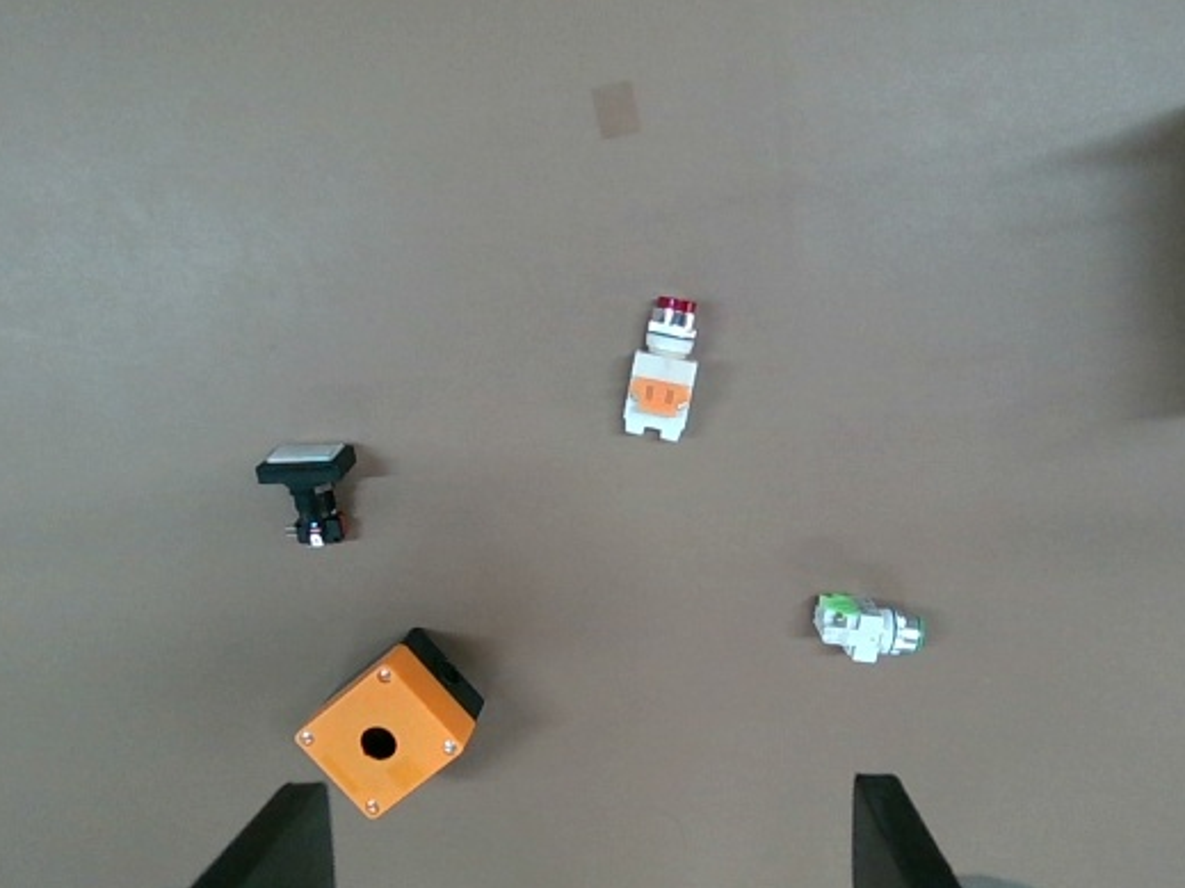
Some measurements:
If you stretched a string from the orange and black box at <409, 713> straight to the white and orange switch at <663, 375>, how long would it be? 25 cm
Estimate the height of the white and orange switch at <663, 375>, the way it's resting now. 3 cm
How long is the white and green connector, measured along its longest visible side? 7 cm
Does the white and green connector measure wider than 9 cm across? No
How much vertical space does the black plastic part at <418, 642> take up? 2 cm
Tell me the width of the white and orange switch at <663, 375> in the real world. 4 cm
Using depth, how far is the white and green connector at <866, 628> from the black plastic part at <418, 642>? 28 cm
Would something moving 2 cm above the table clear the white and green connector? No
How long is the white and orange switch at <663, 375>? 8 cm
